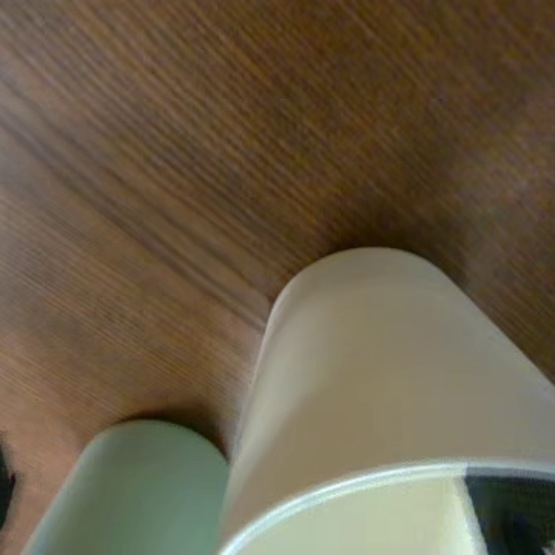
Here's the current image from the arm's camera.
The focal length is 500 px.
Measured at the fingertips, my distance to the cream cup at (396, 384) is 1.3 inches.
The off-center distance of the green cup at (144, 486) from the gripper centerline is 1.2 inches left.
In this camera frame, the fingers aim at the green cup at (144, 486) once they move down.
The camera depth at the green cup at (144, 486) is 6.2 inches.
